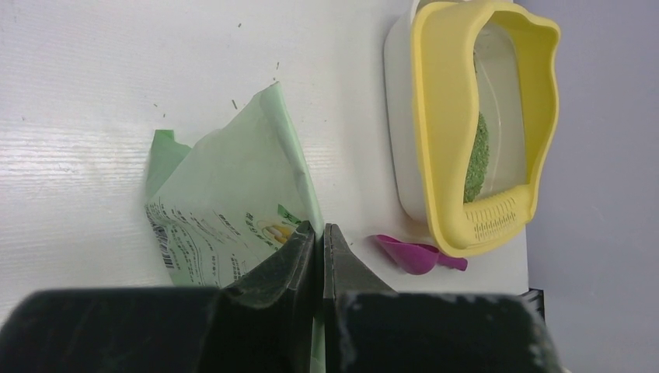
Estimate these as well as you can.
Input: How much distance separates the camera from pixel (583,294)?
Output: Depth: 70.4 centimetres.
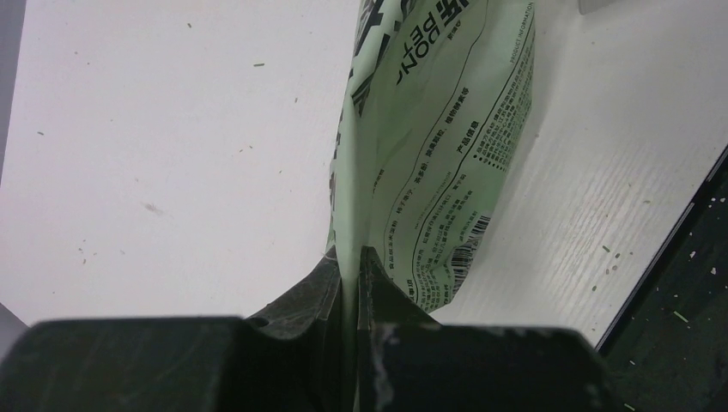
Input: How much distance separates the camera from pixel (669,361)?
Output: Depth: 24.4 centimetres.
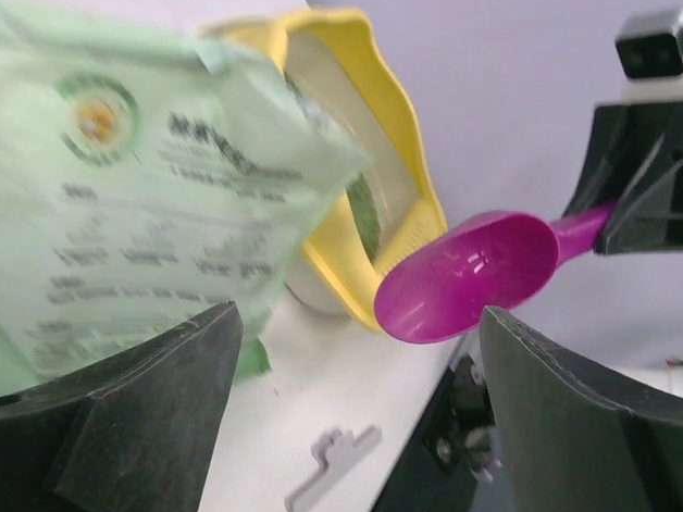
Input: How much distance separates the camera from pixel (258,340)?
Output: Depth: 44.8 centimetres.
